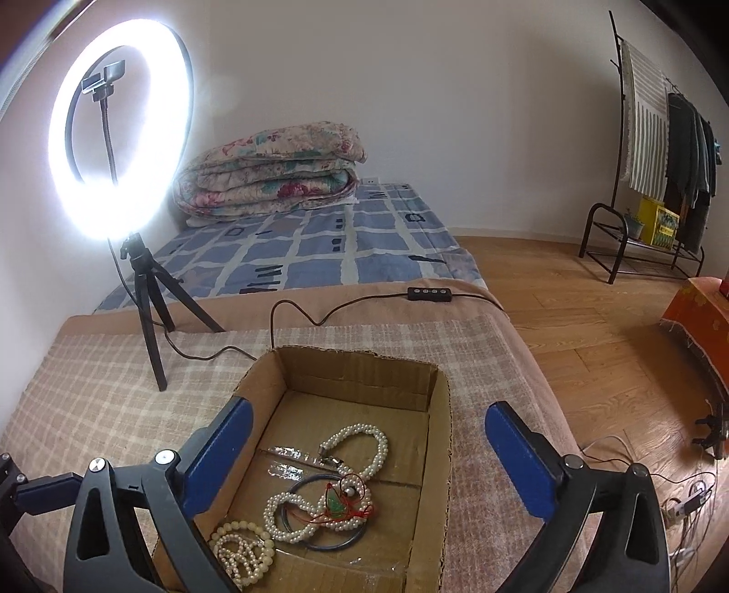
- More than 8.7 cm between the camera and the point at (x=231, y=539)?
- yes
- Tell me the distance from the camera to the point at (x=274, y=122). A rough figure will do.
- 112 cm
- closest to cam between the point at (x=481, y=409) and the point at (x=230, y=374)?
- the point at (x=481, y=409)
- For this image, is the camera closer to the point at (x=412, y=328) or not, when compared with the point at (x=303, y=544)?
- no
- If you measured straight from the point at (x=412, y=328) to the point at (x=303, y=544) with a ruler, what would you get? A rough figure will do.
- 29 cm
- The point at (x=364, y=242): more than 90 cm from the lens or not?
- no
